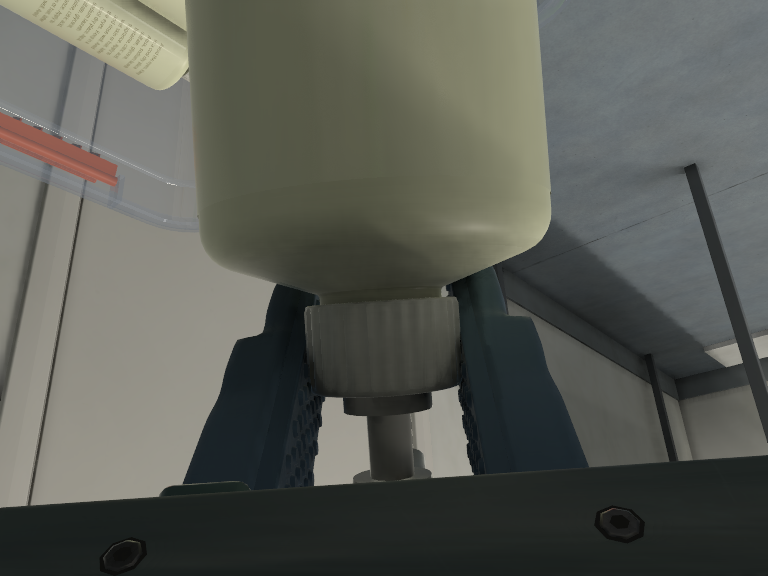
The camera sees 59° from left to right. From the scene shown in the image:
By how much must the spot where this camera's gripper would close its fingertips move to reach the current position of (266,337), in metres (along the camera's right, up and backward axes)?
(-0.023, -0.006, 0.032)

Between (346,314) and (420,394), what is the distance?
21 millimetres

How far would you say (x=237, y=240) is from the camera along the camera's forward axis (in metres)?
0.109

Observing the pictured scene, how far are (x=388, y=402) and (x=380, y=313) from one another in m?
0.017

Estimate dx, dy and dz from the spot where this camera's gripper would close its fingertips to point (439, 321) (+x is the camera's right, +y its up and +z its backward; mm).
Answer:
(9, -3, 42)

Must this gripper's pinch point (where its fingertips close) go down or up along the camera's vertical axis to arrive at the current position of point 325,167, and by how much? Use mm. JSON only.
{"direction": "up", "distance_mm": 21}

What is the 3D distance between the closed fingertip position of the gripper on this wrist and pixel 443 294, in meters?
1.626

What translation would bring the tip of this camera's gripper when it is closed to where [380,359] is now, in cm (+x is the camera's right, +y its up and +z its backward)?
(-0.1, -0.9, 4.7)

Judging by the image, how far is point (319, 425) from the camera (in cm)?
13.6

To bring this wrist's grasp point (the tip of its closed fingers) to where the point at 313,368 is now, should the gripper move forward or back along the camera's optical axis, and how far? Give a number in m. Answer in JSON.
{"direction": "back", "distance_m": 0.038}

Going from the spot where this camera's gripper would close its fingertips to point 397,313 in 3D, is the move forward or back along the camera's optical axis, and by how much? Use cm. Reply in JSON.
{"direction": "back", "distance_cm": 4.7}

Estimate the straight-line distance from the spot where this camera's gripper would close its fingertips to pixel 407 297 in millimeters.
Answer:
43

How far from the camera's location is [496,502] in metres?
0.072

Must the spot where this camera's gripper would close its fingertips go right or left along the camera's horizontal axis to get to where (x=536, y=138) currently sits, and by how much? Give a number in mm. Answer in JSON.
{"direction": "right", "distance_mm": 25}

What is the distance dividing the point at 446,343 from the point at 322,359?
0.022 meters

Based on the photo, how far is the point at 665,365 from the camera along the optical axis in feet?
9.898

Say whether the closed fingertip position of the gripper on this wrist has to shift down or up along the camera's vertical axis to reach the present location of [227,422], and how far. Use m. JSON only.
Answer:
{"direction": "down", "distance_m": 0.018}

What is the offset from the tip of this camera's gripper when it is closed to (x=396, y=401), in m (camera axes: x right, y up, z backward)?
(0.002, -0.017, 0.041)

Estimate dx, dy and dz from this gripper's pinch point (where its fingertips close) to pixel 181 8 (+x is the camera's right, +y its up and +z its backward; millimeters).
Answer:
(-131, 184, -278)

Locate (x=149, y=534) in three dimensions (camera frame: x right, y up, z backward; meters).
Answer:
(-0.025, -0.026, -0.073)
